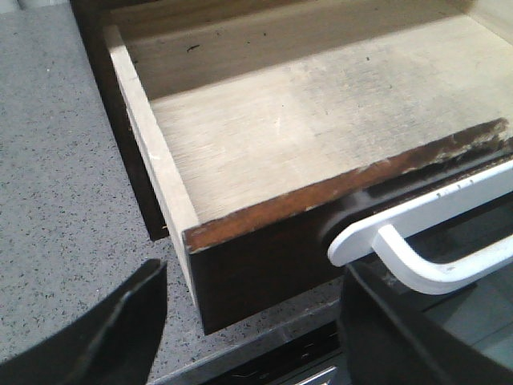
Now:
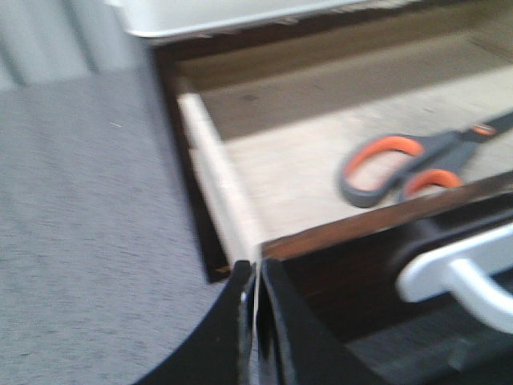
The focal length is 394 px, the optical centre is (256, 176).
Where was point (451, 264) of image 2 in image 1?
[380, 232]
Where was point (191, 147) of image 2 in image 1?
[124, 106]
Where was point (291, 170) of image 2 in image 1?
[234, 128]
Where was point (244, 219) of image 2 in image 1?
[174, 194]
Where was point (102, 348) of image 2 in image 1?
[46, 311]
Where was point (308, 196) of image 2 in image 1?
[251, 157]
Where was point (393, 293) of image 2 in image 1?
[325, 257]
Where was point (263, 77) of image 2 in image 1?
[205, 22]
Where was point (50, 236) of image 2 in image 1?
out of view
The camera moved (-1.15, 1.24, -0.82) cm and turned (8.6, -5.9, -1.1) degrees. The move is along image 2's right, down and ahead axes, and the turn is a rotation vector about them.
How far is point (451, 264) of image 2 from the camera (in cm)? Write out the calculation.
Match in image 1: (380, 232)
Lens distortion: small
With the camera's turn undone = (380, 232) rotated by (-8.6, 5.9, 1.1) degrees = (430, 301)
Parallax in y = 301 - 264 = 37 px
Pixels from centre = 301 - 176 = 125 px
Depth = (focal length * move down - pixels from centre * move ahead) / parallax = (394 * 1.24 - 125 * (-0.82)) / 37 = (488.56 - (-102.5)) / 37 = 591.06 / 37 = 16.0 cm
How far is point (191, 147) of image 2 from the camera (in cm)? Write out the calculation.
Match in image 1: (124, 106)
Lens distortion: small
With the camera's turn undone = (124, 106) rotated by (-8.6, 5.9, 1.1) degrees = (170, 165)
Parallax in x = 170 - 191 = -21 px
Pixels from centre = 170 - 256 = -86 px
Depth = (focal length * move right - pixels from centre * move ahead) / parallax = (394 * (-1.15) - (-86) * (-0.82)) / (-21) = (-453.1 - 70.52) / (-21) = -523.62 / (-21) = 24.9 cm
